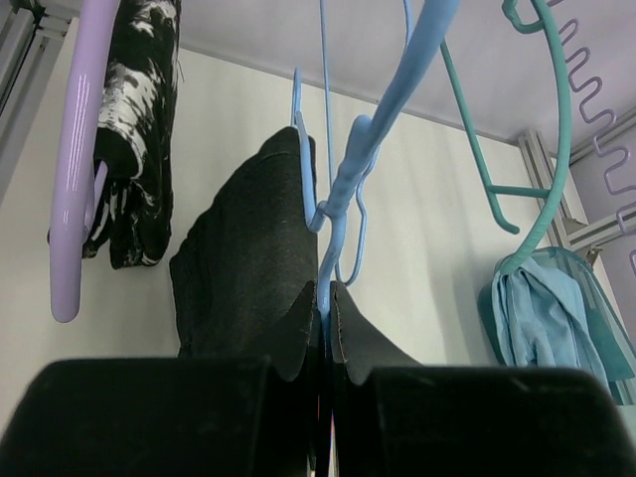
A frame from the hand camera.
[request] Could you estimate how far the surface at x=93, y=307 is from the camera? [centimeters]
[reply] around 45.4 centimeters
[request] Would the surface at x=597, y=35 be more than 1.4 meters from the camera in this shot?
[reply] no
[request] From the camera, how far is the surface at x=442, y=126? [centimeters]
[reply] around 85.2 centimeters
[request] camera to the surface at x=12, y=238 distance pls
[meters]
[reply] around 0.453 meters
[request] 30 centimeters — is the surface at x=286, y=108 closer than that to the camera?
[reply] no
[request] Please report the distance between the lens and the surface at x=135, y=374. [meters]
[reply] around 0.033 meters
